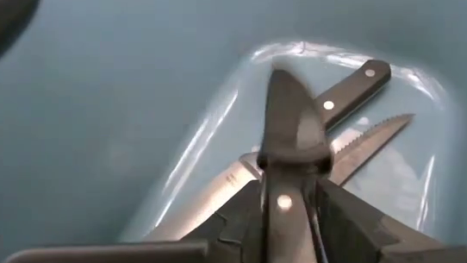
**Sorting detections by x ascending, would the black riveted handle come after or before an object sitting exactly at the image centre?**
After

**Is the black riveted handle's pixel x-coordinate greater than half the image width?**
Yes

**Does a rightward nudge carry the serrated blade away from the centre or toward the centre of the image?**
Away from the centre

